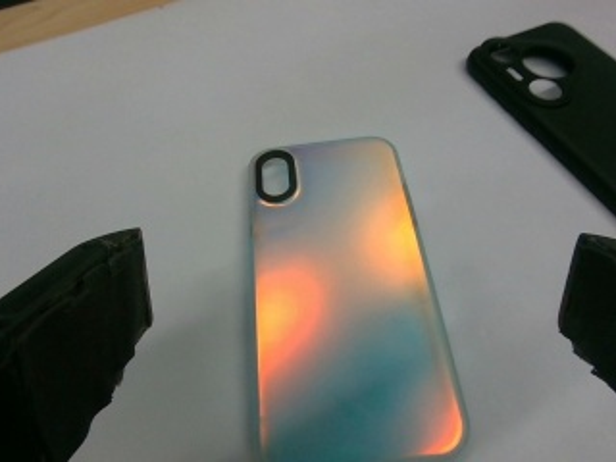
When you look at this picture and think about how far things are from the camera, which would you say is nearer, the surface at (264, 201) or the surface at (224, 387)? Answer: surface at (224, 387)
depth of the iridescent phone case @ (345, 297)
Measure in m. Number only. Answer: 0.176
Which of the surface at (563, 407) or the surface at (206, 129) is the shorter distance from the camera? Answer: surface at (563, 407)
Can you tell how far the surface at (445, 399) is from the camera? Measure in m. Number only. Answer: 0.154
